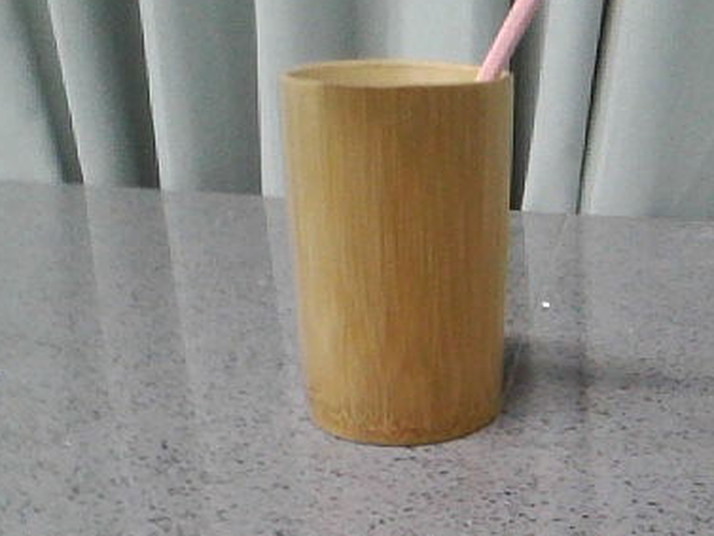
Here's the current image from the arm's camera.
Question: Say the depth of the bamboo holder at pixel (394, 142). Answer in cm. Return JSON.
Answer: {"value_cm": 29.6}

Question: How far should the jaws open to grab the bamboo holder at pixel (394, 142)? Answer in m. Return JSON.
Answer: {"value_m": 0.075}

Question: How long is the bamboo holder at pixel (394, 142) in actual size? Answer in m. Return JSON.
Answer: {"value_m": 0.148}

